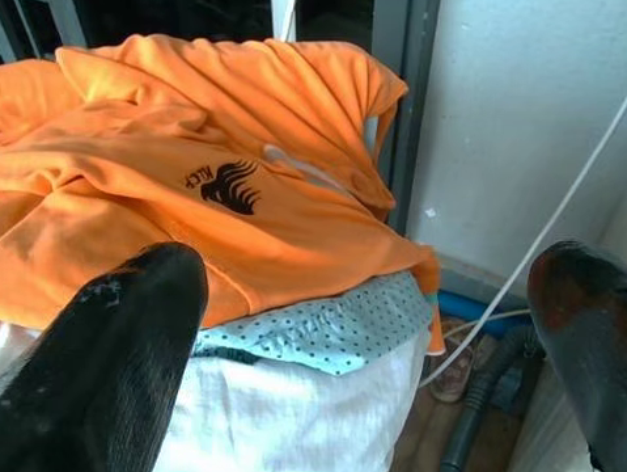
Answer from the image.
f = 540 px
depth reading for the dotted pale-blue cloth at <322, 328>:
224 mm
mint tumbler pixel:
No mint tumbler visible
